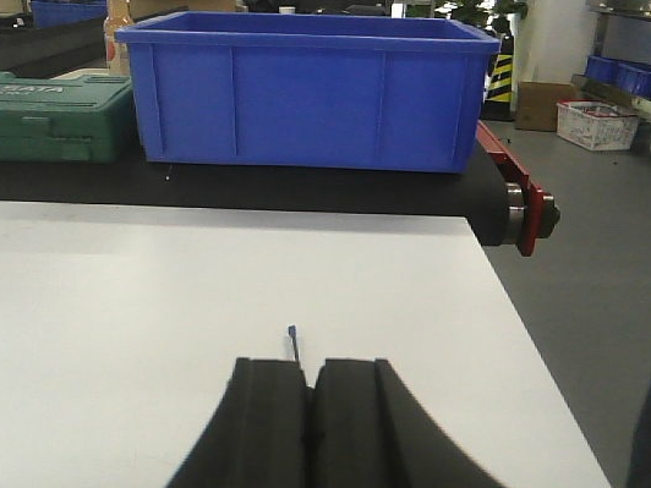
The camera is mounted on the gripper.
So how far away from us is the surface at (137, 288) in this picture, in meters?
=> 0.591 meters
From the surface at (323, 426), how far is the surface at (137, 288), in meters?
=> 0.529 meters
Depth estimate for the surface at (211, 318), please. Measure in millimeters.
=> 544 millimeters
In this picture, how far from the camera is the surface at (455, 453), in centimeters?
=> 8.8 centimeters
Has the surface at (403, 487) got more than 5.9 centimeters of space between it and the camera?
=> yes
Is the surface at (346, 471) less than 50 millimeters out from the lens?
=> no
